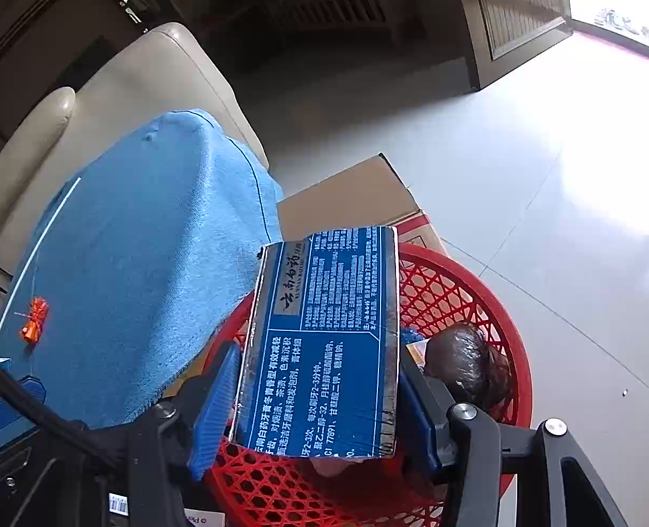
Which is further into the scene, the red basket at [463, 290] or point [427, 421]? red basket at [463, 290]
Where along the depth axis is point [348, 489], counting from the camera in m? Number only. 0.244
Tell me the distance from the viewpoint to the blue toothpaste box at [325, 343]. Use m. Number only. 0.110
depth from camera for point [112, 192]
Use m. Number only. 0.450
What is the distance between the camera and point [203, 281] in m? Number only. 0.264
